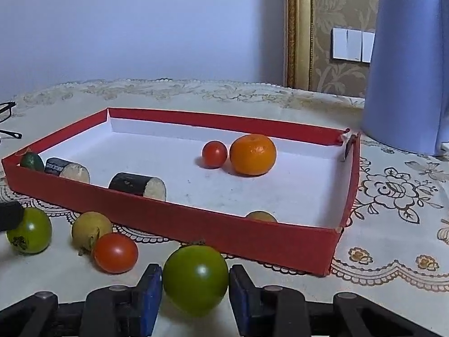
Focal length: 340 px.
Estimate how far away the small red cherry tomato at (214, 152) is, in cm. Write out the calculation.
True span ≈ 2.8 cm
Edges: (214, 140), (214, 168)
Apparent span = 168 − 140 = 28 px
Distance from the camera = focal length × true span / apparent span = 340 × 2.8 / 28 = 34.0 cm
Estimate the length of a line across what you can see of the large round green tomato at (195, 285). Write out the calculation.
True span ≈ 3.1 cm
Edges: (195, 244), (195, 316)
Apparent span = 316 − 244 = 72 px
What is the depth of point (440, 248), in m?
0.206
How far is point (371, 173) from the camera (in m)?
0.324
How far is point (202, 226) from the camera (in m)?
0.216
